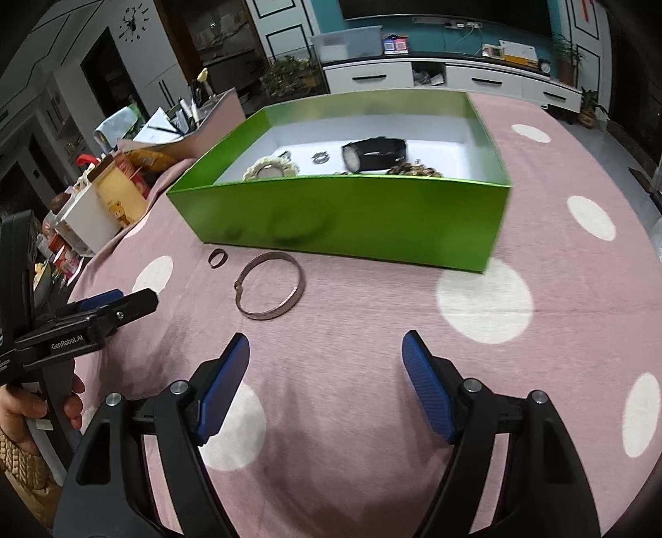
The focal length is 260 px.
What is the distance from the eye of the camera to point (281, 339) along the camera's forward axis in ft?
0.545

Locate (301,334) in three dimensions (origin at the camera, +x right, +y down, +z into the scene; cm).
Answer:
(-1.7, 4.3, 16.5)

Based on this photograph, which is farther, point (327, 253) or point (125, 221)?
point (125, 221)

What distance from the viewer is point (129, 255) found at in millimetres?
299

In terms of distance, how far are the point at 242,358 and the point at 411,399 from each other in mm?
93

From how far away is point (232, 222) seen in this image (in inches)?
8.04

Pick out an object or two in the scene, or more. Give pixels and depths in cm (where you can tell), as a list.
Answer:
- small ring (217, 257)
- pale watch (272, 168): 25.4 cm
- metal bangle (270, 286)
- TV cabinet (434, 78): 128.3 cm
- black watch (372, 154)
- green box (343, 214): 15.9 cm

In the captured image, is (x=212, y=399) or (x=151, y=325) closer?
(x=212, y=399)

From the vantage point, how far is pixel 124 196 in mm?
329

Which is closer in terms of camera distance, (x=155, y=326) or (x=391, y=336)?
(x=391, y=336)

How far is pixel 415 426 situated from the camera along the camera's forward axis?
0.371 ft

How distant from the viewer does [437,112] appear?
9.42 inches

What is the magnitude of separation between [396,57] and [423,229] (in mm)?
1752

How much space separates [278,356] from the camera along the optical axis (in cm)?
15.9

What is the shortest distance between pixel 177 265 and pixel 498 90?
2.009m

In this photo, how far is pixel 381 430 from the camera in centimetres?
11.7

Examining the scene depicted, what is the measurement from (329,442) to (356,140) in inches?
13.11

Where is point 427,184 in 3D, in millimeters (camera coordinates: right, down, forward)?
(52, -44, 120)
